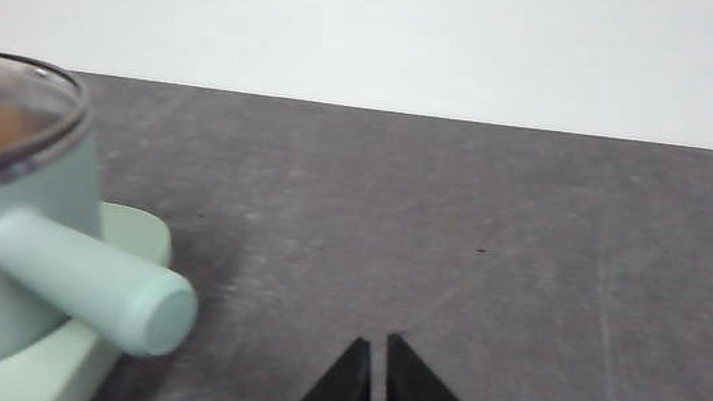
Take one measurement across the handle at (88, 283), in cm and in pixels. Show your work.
Real size ≈ 2.7 cm
Endpoints: (73, 315), (108, 245)
Apparent size = √((108 - 73)² + (315 - 245)²) = 78 px
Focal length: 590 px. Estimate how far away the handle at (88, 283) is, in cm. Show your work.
Depth = focal length × real size / apparent size = 590 × 2.7 / 78 = 20.4 cm
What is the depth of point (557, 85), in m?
0.704
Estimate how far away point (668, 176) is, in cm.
65.3
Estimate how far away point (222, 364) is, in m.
0.344
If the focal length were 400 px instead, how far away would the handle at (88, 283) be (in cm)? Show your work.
Depth = focal length × real size / apparent size = 400 × 2.7 / 78 = 13.8 cm
